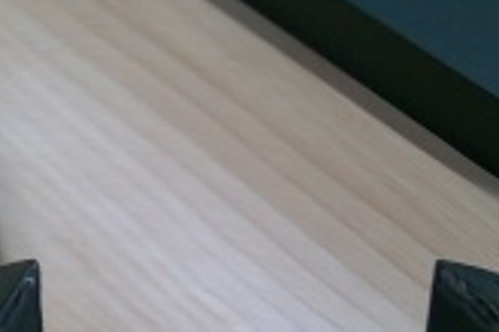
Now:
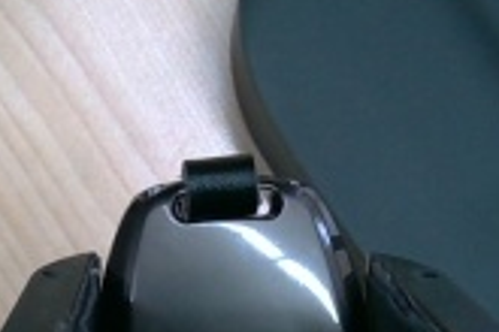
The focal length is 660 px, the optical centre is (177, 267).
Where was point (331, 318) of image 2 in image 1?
moved
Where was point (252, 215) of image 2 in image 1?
moved
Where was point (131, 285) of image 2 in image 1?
moved
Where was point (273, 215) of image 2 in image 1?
out of view
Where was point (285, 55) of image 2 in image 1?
out of view
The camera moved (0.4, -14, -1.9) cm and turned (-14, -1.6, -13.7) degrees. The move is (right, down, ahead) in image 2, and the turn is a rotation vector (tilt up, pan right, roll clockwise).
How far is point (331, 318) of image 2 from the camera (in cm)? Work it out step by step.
Same point in image 1: it moved, so can't triangulate
Depth by eye ≈ 8.3 cm
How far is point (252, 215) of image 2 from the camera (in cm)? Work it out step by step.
Same point in image 1: it moved, so can't triangulate
Depth by eye ≈ 8.8 cm
